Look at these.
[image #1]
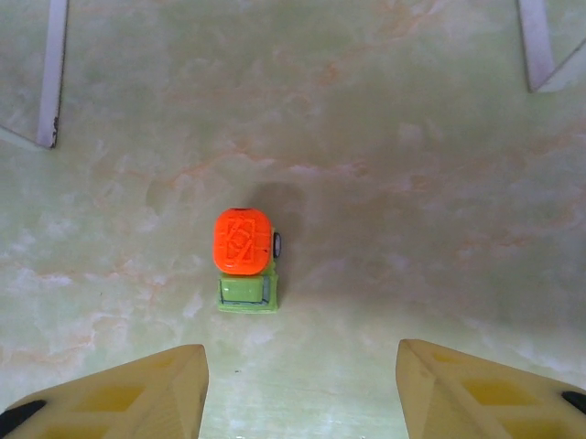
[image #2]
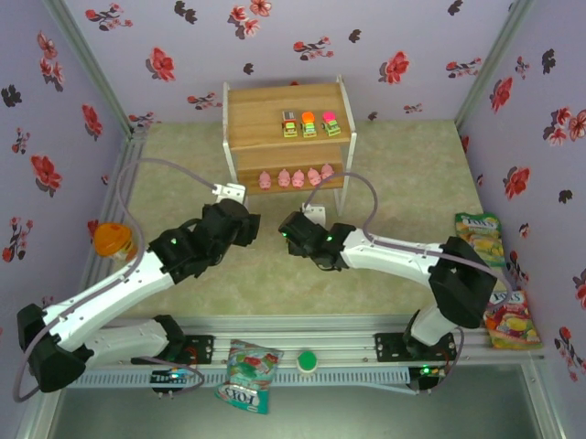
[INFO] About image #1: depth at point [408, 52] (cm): 19.4
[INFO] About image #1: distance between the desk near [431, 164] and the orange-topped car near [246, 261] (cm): 10.6
